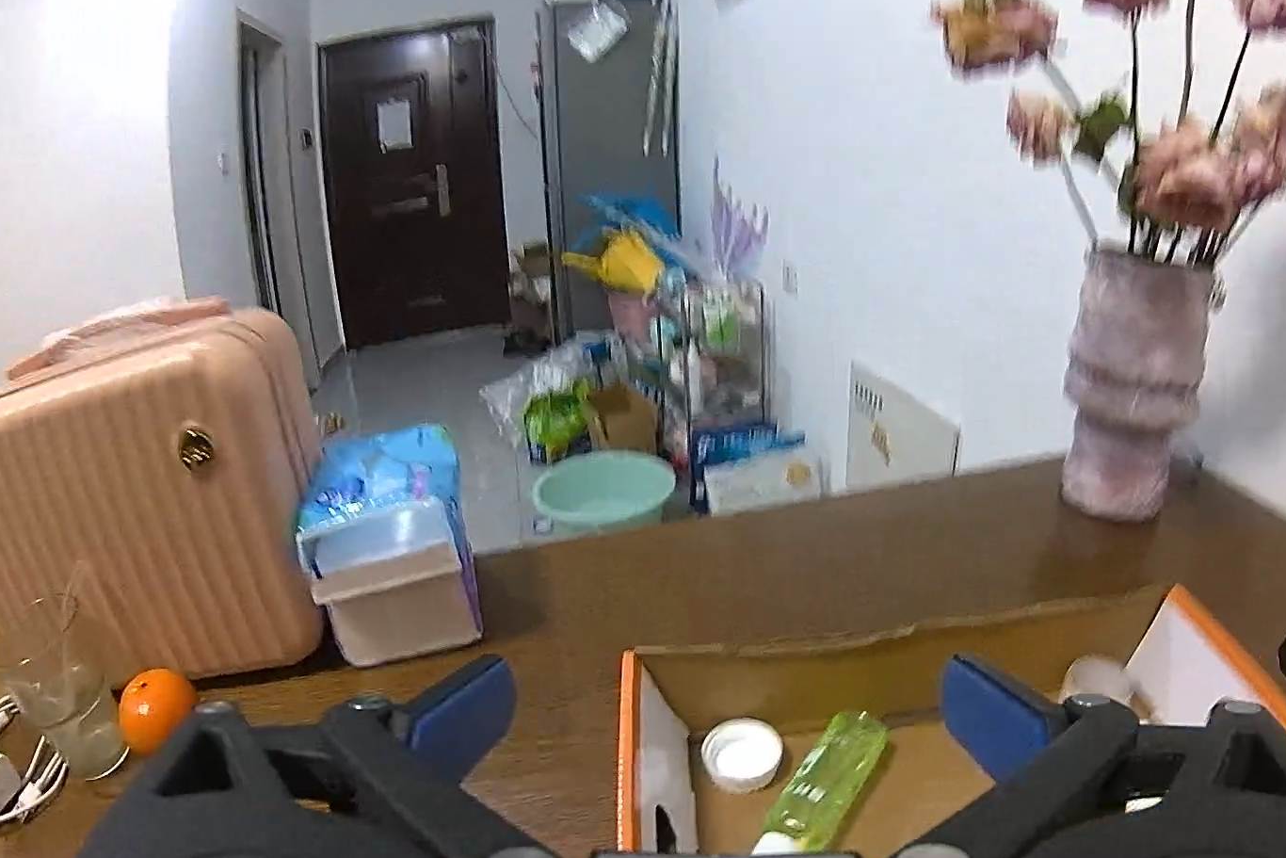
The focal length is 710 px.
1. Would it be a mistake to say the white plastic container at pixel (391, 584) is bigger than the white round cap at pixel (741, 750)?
No
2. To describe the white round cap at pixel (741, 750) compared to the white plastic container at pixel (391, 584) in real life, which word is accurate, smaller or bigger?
Smaller
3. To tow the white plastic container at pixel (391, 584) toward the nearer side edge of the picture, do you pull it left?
Yes
